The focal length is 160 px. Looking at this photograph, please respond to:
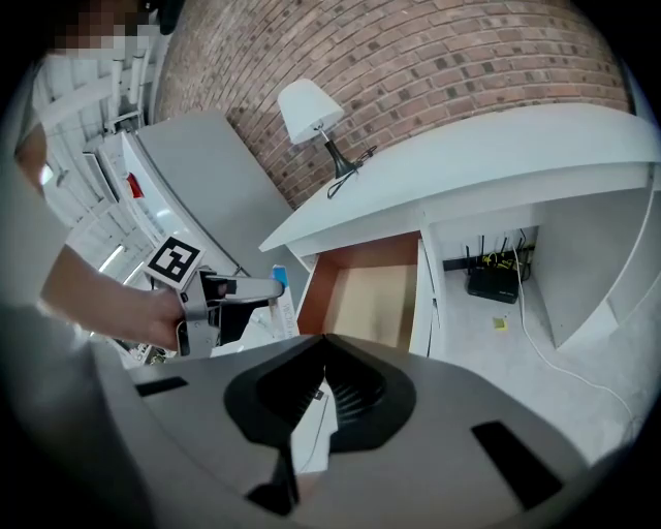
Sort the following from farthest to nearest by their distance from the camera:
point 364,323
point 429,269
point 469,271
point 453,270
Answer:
point 453,270 > point 469,271 > point 364,323 > point 429,269

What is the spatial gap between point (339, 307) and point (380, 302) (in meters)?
0.128

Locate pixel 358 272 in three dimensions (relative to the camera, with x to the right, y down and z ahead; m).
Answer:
(0.091, 0.035, 0.467)

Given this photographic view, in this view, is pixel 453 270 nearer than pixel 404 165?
No

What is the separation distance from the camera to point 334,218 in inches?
8.32

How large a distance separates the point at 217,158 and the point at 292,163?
1.320 ft

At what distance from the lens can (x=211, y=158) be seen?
572mm

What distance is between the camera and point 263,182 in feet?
2.646

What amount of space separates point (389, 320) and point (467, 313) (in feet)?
1.979

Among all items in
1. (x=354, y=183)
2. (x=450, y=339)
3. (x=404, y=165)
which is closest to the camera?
(x=404, y=165)

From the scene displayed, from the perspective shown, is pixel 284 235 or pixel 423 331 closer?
pixel 423 331

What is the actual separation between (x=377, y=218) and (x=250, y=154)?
91.2cm

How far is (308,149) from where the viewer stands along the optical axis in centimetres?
70.4

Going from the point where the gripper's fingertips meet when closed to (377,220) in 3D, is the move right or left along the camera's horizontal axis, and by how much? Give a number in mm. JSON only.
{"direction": "right", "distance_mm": 87}

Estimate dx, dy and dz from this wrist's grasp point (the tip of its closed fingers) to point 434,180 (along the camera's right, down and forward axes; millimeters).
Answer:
(117, -137, 28)

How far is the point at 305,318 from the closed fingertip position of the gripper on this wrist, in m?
0.323

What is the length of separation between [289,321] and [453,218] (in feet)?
0.945

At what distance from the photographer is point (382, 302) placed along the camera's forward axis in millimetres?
368

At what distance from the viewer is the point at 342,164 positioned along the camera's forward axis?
0.522m

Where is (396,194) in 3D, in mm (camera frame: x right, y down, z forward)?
(74, -73, 158)

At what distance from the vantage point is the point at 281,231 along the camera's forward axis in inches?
14.12

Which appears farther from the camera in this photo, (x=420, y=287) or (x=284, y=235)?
(x=284, y=235)

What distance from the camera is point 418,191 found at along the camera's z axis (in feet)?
0.455

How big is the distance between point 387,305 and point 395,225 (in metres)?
0.202

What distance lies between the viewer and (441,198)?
183 mm

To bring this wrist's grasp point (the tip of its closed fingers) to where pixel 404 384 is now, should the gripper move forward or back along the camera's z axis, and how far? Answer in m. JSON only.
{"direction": "back", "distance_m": 0.061}

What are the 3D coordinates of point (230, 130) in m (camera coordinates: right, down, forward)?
(-0.559, -0.742, 0.651)
